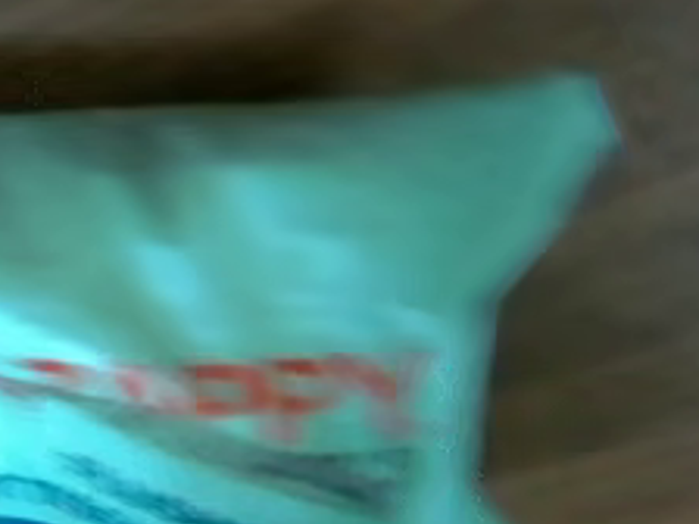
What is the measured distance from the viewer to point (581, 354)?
0.407ft

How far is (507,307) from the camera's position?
0.121 m

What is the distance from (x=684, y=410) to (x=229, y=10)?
0.237 ft

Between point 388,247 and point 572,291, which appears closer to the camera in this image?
point 388,247

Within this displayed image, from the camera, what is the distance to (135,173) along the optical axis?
0.092m

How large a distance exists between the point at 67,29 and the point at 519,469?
0.076m

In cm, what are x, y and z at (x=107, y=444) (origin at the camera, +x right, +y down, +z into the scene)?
(-2.5, 1.8, 10.0)

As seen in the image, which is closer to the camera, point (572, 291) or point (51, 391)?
point (51, 391)

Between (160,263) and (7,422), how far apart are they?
24 millimetres

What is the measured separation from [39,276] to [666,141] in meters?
0.067

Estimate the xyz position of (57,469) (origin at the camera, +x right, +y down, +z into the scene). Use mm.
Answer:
(-30, 21, 100)

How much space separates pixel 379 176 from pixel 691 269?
0.044 meters

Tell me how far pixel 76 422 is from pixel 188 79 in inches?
1.48

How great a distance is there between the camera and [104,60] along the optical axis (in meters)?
0.104

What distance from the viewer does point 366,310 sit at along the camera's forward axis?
9.8 cm

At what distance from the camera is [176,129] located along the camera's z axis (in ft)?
0.313

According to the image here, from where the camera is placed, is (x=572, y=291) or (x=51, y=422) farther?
(x=572, y=291)

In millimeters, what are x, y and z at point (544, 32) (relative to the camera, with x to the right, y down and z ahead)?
(19, -23, 108)

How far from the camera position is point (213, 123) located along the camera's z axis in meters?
0.096

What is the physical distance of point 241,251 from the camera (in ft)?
0.307

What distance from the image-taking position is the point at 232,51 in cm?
10.5
